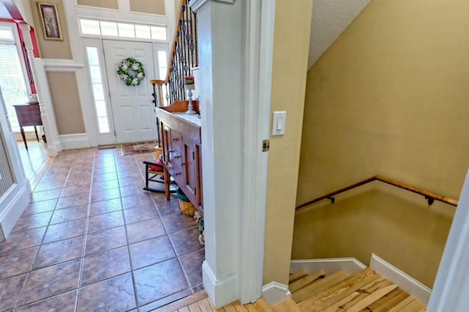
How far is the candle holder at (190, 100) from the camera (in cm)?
222.9
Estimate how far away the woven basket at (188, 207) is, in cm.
243.0
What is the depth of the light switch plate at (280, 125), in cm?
119.1
